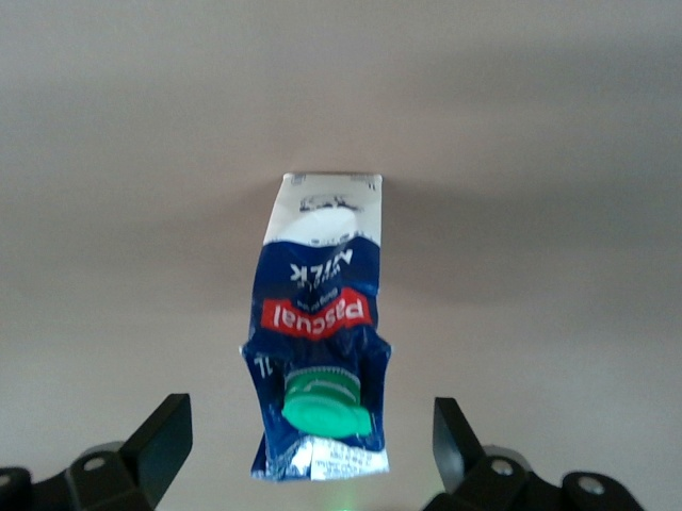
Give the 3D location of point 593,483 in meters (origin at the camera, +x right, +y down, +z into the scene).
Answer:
(0.058, 0.053, 0.095)

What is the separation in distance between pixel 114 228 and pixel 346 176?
20.5cm

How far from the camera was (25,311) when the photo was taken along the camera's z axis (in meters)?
0.404

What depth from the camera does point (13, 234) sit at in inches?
14.07

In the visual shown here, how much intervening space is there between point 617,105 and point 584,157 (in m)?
0.037

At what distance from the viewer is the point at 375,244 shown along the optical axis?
22.2 cm

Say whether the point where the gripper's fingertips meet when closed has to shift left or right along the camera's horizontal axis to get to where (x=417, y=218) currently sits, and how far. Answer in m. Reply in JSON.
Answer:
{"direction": "right", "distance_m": 0.069}

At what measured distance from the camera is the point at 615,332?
378mm

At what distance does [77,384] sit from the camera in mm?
458

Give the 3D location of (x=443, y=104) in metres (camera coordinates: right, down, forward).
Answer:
(0.069, -0.105, 0.282)

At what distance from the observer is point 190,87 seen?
0.935 ft

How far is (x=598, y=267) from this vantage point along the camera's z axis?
13.48 inches

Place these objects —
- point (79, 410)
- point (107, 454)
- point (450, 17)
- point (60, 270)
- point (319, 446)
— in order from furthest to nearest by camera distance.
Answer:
point (79, 410)
point (60, 270)
point (450, 17)
point (319, 446)
point (107, 454)

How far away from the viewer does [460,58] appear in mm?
266

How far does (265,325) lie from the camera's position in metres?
0.169

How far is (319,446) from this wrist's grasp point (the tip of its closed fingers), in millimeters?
27

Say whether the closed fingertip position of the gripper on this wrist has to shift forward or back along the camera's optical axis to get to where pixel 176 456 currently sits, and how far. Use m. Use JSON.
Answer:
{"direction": "back", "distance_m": 0.027}

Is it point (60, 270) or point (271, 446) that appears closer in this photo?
point (271, 446)

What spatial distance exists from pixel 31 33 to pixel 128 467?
300mm

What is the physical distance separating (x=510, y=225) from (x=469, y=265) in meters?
0.047

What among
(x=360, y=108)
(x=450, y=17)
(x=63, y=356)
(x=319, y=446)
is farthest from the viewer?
(x=63, y=356)

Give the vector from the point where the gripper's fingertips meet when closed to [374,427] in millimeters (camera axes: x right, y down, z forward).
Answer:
(23, 9, 3)

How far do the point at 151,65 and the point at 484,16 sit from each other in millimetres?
220

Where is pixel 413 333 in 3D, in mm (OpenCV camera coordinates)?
(67, 73, 391)

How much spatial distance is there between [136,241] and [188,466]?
0.339 metres

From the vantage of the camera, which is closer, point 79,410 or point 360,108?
point 360,108

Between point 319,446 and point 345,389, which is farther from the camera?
point 319,446
